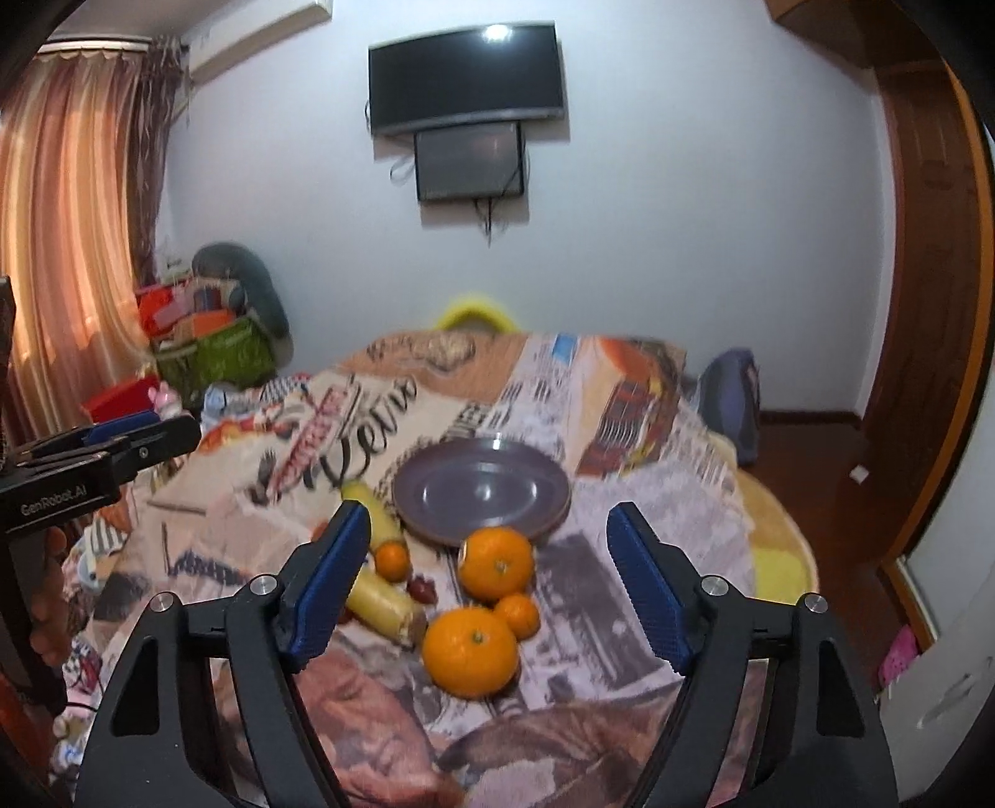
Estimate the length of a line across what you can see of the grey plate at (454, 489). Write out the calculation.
Physical size ~ 19.3 cm
Opposite edges: (394, 499), (569, 481)
Apparent size = sqrt((569 - 394)**2 + (499 - 481)**2) = 176 px
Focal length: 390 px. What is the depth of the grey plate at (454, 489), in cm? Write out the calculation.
Depth = focal length * physical size / apparent size = 390 * 19.3 / 176 = 42.8 cm
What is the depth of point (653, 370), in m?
0.651
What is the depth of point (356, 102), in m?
1.126
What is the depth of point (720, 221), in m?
1.172
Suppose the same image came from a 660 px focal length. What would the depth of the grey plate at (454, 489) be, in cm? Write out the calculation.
Depth = focal length * physical size / apparent size = 660 * 19.3 / 176 = 72.4 cm
